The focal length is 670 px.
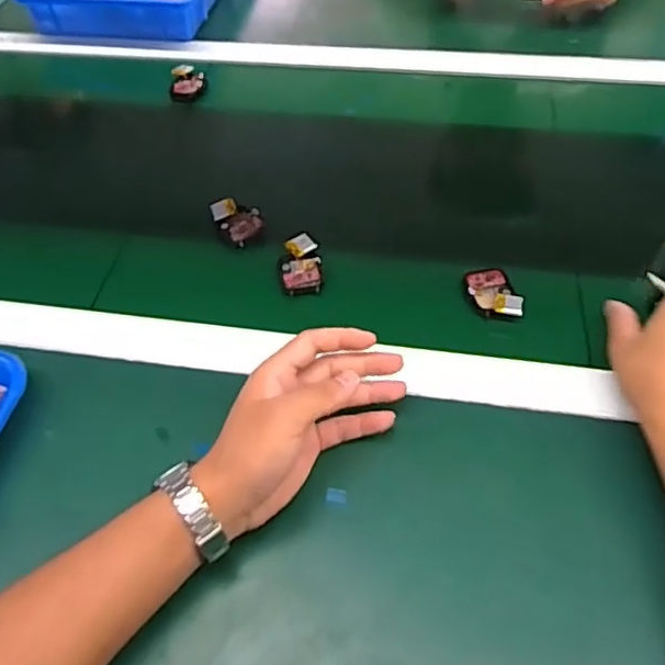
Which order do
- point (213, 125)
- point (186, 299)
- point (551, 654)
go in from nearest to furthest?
point (551, 654) < point (186, 299) < point (213, 125)

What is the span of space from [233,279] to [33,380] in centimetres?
17.7

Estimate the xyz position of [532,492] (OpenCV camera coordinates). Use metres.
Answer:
(0.131, 0.101, 0.465)

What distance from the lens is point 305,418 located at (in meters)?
0.413

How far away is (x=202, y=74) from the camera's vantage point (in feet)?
2.415

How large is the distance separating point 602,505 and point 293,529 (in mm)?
200

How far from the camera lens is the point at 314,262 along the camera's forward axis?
57.3cm

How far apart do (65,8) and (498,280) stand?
633 mm

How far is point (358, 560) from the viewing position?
0.451 meters

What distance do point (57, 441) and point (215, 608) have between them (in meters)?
0.176

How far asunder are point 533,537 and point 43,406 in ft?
1.163

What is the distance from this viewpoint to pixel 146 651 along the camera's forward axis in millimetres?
412

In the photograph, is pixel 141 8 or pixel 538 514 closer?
pixel 538 514

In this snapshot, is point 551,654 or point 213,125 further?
point 213,125

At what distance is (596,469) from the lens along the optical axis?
468mm

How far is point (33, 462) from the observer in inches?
19.32

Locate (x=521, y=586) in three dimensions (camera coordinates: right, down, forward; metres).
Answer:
(0.113, 0.150, 0.436)

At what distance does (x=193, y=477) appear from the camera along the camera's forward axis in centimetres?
41.6

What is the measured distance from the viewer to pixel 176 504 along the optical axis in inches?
15.88

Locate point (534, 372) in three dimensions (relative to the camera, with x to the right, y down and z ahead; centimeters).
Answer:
(15.1, 2.7, 51.8)

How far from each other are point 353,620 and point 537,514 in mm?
134

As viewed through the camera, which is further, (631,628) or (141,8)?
(141,8)

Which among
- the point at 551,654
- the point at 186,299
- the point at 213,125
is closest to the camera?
the point at 551,654
